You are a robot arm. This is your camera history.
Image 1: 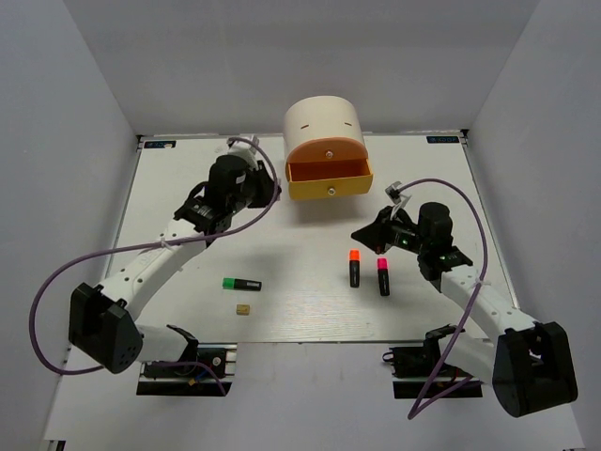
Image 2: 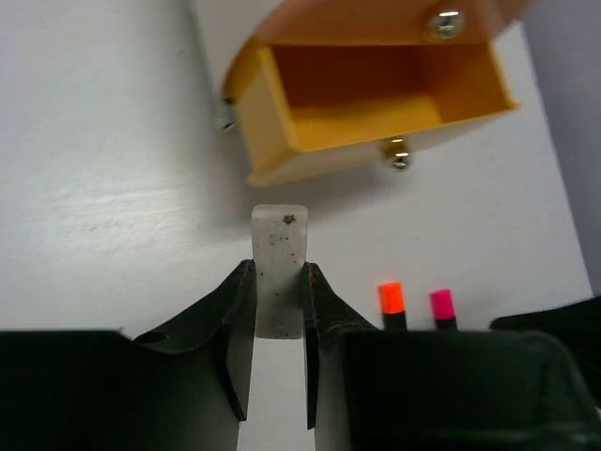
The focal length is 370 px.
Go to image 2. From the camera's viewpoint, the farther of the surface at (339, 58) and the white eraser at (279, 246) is the surface at (339, 58).
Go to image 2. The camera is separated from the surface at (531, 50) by 0.654 m.
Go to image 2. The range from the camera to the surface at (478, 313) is 0.492 m.
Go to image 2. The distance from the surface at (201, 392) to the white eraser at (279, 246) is 0.077 m.
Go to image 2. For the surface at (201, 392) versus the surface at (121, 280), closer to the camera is the surface at (201, 392).
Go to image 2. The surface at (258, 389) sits 0.358 m from the camera.
